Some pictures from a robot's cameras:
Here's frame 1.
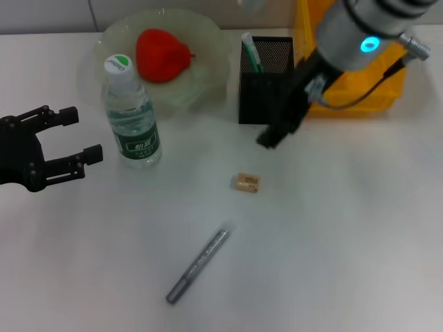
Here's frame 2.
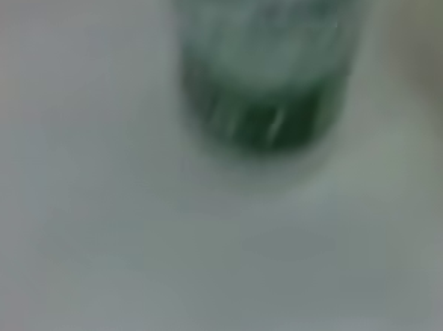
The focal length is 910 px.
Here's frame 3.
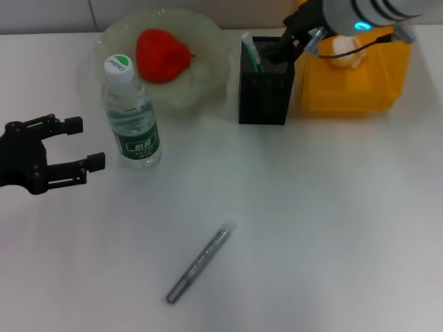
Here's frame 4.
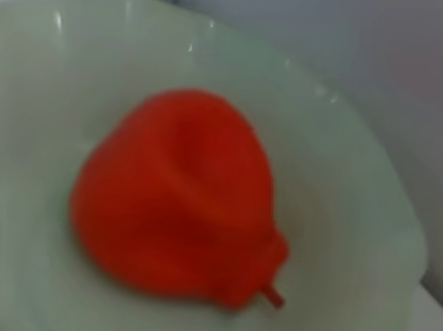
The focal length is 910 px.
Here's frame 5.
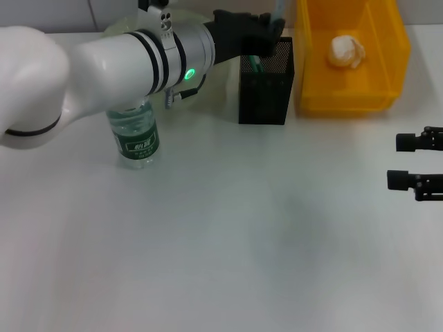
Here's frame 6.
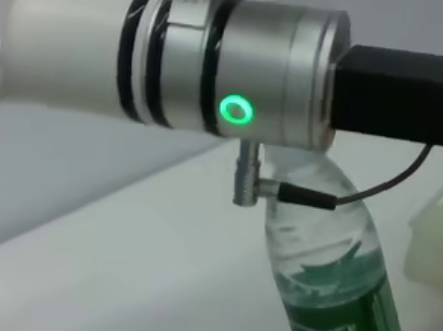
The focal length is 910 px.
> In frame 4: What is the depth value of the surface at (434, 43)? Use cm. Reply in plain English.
Estimated at 39.3 cm.
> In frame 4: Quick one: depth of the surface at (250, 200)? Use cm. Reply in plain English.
Roughly 35.3 cm.
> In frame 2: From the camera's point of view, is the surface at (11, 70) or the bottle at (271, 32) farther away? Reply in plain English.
The farther one is the surface at (11, 70).
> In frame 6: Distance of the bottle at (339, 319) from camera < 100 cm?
yes
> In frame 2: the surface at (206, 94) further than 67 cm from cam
no
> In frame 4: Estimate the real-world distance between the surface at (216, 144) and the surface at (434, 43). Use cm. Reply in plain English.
Around 11.0 cm.
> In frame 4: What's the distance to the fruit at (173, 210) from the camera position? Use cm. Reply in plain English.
About 34.3 cm.
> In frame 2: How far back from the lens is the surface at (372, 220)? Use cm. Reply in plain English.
Approximately 35.2 cm.
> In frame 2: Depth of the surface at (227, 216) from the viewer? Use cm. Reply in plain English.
Its depth is about 35.2 cm.
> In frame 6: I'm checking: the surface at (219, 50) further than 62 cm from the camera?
no
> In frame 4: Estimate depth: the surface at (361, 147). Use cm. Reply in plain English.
39.6 cm from the camera.
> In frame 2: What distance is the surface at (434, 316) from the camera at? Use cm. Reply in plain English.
Around 33.5 cm.
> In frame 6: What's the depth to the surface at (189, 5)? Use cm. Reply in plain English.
I'd estimate 40.5 cm.
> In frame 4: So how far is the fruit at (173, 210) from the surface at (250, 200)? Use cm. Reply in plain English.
About 3.1 cm.
